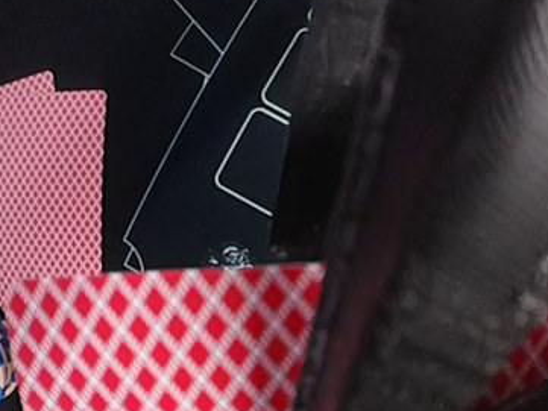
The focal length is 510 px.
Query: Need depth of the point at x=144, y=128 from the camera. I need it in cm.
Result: 19.1
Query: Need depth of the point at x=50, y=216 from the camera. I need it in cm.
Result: 19.4
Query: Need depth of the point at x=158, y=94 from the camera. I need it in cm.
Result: 19.0
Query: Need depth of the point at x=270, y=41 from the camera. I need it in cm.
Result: 18.8
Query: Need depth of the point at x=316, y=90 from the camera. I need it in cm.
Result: 8.2
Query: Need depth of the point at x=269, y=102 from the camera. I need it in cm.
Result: 18.9
